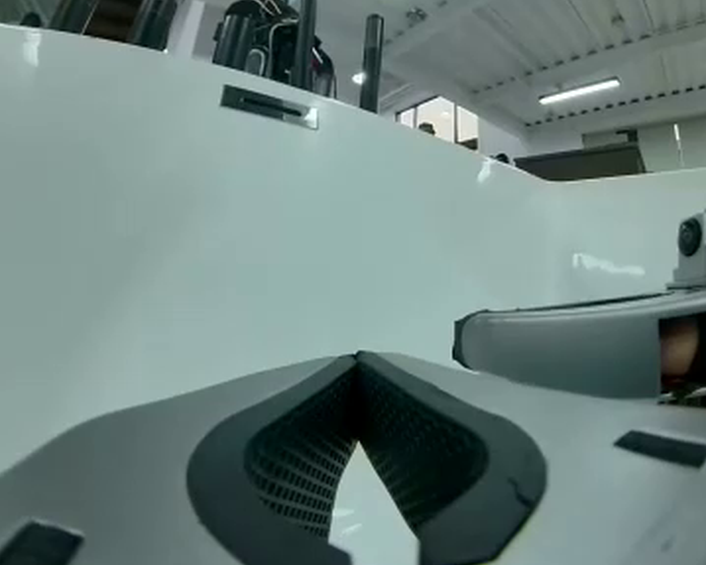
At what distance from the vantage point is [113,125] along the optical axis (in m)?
0.20

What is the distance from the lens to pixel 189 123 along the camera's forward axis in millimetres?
234

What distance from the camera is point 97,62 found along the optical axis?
0.18 m

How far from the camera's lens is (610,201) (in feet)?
1.70

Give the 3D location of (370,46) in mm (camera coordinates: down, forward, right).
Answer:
(-350, 351, 26)

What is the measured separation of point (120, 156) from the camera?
210 millimetres

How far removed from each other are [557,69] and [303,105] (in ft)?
15.09

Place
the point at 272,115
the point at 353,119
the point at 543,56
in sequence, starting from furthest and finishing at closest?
the point at 543,56, the point at 353,119, the point at 272,115

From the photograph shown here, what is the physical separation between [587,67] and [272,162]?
4.56 metres

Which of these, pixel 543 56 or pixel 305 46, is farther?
pixel 543 56

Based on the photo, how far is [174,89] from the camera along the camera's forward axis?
0.22 metres

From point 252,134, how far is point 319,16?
11.831ft

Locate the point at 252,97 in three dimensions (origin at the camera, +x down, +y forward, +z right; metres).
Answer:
(-0.188, 0.260, -0.109)

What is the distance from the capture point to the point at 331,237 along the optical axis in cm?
33.0

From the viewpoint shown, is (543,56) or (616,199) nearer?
(616,199)

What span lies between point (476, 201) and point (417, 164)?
0.474 feet

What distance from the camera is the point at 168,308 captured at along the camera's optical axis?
0.25 m

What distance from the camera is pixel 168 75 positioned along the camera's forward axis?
21.4 centimetres

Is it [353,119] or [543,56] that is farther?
[543,56]

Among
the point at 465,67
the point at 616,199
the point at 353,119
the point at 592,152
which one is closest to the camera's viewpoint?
the point at 353,119

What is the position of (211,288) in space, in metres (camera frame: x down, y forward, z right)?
(0.010, 0.271, -0.133)

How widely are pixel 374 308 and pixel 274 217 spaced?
0.16 m

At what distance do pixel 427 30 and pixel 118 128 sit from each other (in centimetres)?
352.5
